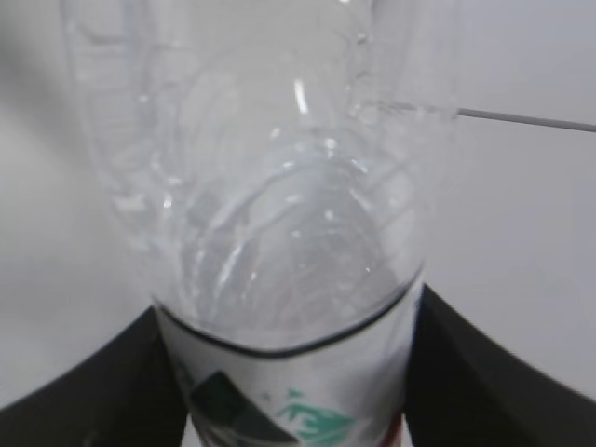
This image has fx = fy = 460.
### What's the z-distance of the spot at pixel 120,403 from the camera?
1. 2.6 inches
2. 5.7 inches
1

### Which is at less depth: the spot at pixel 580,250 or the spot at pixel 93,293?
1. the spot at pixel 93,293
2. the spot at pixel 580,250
1

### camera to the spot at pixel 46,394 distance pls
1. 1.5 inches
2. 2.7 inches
2

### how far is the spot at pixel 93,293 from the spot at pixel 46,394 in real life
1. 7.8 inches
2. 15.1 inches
1

